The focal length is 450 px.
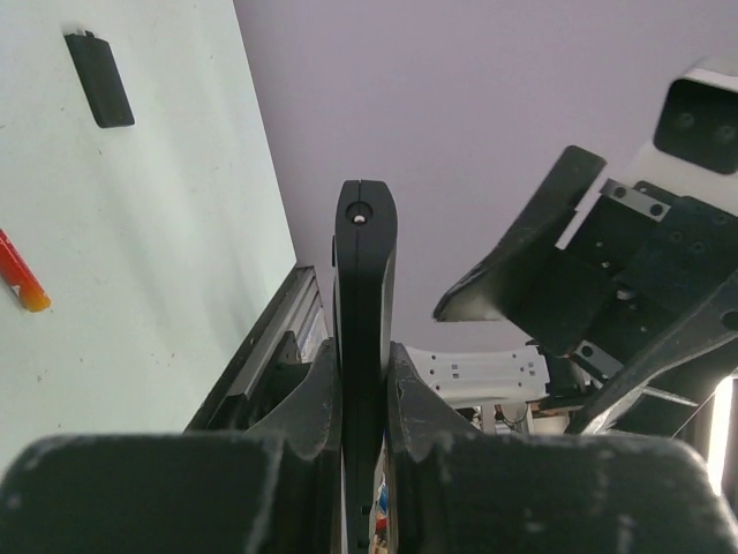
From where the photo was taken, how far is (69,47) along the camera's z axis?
0.282 m

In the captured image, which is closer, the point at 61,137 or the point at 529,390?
the point at 61,137

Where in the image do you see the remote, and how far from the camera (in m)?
(363, 264), 0.090 m

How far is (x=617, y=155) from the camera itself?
69.3 centimetres

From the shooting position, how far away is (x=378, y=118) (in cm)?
70.1

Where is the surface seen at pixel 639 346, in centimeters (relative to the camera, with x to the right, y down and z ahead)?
(13.7, 3.4, 22.9)

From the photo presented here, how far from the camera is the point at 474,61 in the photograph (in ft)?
2.164

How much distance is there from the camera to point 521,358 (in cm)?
54.7

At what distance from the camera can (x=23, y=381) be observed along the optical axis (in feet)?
0.718

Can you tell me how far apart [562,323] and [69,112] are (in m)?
0.316

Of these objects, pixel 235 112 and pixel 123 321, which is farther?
pixel 235 112

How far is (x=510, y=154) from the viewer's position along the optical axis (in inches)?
27.85

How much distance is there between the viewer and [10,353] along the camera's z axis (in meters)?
0.214

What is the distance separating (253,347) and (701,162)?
0.436 m

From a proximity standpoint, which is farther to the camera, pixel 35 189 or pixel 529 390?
pixel 529 390

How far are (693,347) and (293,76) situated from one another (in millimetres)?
658

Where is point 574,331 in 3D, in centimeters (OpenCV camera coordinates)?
(10.7, 2.7, 23.9)

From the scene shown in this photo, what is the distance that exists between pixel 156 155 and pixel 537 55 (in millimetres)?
552
